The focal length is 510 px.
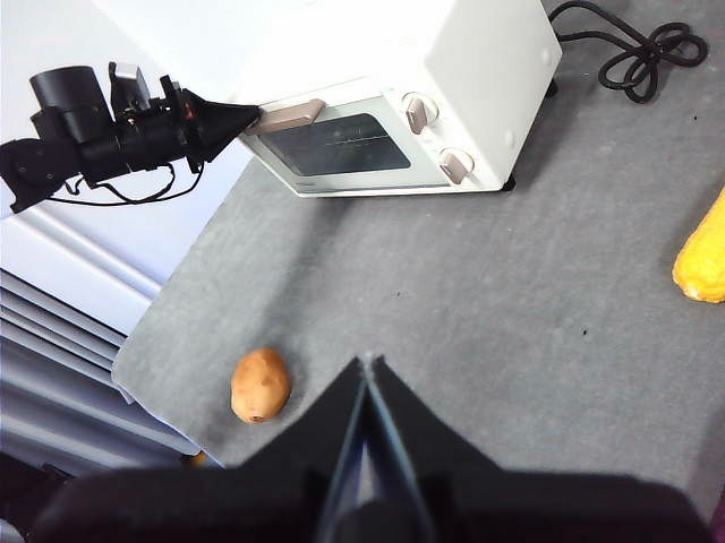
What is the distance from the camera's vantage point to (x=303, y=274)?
718mm

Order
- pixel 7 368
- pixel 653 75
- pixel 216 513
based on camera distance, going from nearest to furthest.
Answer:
pixel 216 513
pixel 653 75
pixel 7 368

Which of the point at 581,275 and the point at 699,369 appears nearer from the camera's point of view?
the point at 699,369

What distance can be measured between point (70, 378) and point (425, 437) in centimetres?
170.2

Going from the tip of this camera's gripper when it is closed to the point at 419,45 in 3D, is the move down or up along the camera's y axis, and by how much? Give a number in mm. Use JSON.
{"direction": "up", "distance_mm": 217}

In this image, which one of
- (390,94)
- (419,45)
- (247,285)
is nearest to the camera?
(419,45)

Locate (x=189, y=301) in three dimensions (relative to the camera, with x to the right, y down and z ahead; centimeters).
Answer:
(-30.7, 5.4, 86.4)

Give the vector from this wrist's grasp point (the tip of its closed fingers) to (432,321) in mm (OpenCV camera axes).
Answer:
(64, 29, 401)

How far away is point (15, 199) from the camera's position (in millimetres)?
477

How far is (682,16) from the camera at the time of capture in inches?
22.23

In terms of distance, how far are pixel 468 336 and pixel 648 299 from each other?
0.159 m

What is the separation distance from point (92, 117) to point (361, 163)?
287mm

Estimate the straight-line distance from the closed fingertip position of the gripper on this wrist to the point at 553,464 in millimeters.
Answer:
315

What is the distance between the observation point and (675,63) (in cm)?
51.9

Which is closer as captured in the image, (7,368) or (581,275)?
(581,275)

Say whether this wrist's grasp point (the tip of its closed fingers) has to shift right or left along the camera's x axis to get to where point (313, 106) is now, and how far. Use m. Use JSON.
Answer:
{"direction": "left", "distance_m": 0.061}

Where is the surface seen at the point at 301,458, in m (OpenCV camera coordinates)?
(-0.011, 0.030, 0.081)

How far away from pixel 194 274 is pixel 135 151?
0.409 metres

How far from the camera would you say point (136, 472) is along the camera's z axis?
0.057m

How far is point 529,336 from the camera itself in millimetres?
459

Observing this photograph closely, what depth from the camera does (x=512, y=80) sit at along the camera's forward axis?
0.529 meters

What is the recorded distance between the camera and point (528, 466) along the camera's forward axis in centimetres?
39.9

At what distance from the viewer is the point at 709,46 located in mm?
519

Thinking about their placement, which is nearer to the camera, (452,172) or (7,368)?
(452,172)

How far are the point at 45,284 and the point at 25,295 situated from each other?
5.8cm

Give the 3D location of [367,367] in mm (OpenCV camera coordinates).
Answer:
(-1, 24, 124)

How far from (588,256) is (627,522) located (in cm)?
45.1
